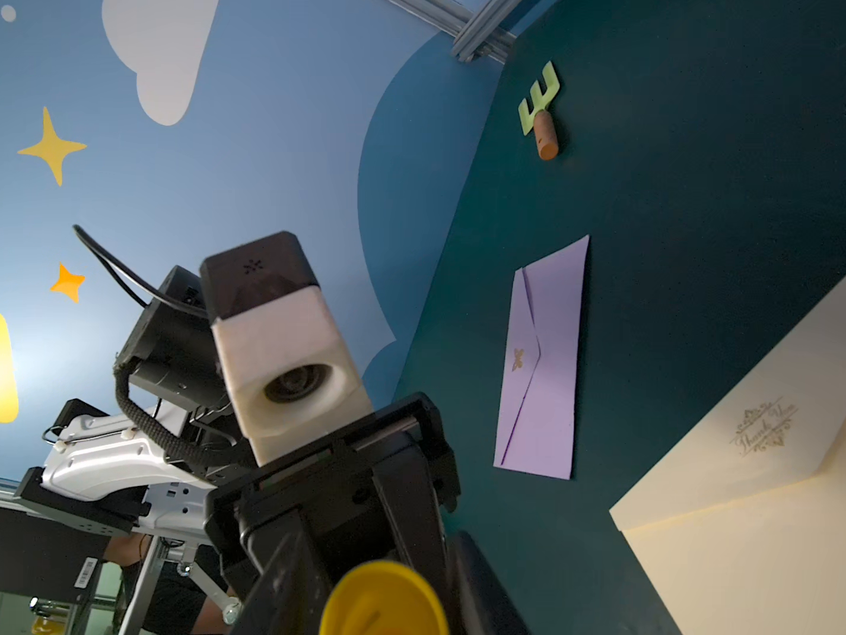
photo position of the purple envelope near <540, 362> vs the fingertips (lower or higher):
Higher.
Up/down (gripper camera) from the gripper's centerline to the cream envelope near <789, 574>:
Down.
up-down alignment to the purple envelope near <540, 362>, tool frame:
11.9 centimetres down.
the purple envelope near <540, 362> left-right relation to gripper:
Right.
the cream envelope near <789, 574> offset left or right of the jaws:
20.2 centimetres right.
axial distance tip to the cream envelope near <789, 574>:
6.5 centimetres.
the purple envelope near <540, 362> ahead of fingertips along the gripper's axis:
29.1 centimetres.
